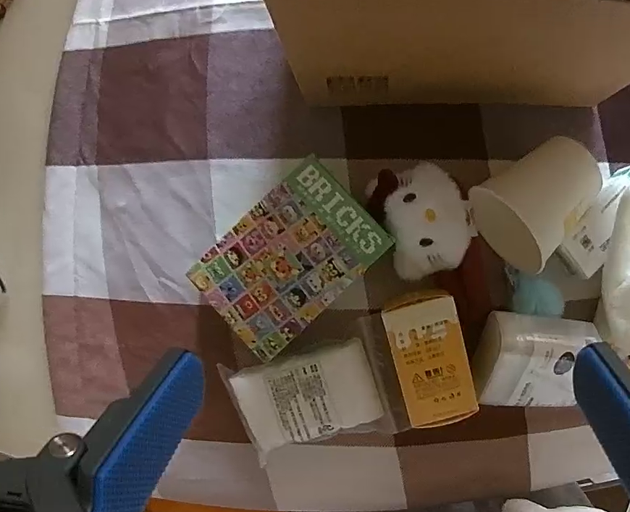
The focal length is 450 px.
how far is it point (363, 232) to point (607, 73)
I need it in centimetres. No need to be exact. roughly 19 centimeters
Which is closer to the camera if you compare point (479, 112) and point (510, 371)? point (510, 371)
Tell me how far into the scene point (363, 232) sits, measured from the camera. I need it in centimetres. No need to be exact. roughly 28 centimeters
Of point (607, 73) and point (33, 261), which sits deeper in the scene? point (33, 261)
